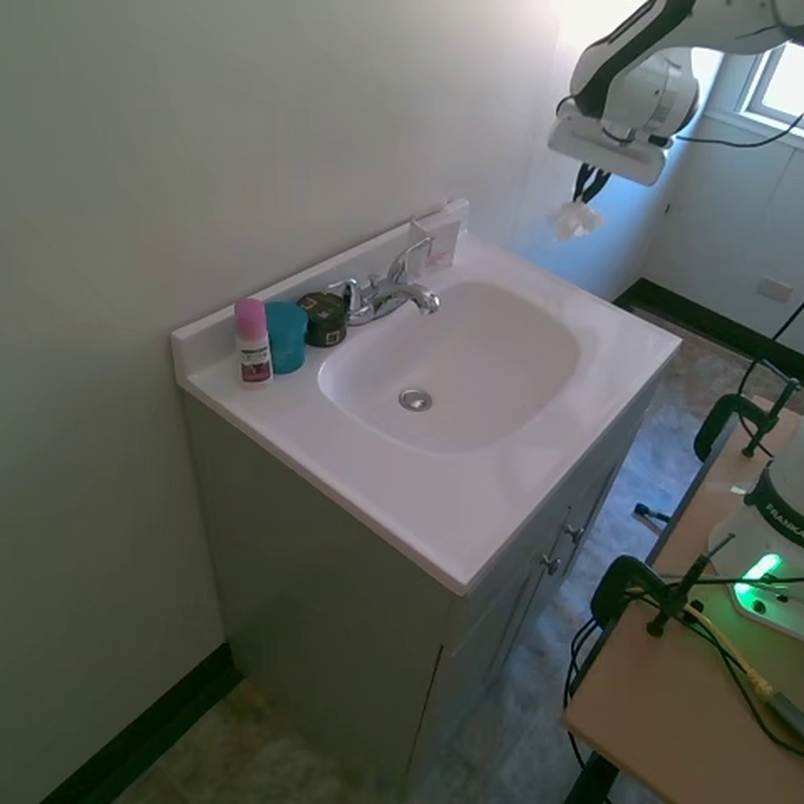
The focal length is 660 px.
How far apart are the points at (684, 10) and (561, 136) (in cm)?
36.2
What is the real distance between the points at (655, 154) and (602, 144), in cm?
8.7
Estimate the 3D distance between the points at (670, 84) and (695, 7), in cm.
16.8
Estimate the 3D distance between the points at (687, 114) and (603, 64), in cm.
14.3
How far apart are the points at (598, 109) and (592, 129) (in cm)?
17.0
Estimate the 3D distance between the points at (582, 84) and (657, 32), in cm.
14.3
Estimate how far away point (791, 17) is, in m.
0.671
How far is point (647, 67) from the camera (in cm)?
87.2
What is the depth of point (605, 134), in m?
1.046
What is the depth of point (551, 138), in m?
1.079
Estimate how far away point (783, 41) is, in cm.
70.2
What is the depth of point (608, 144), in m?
1.070
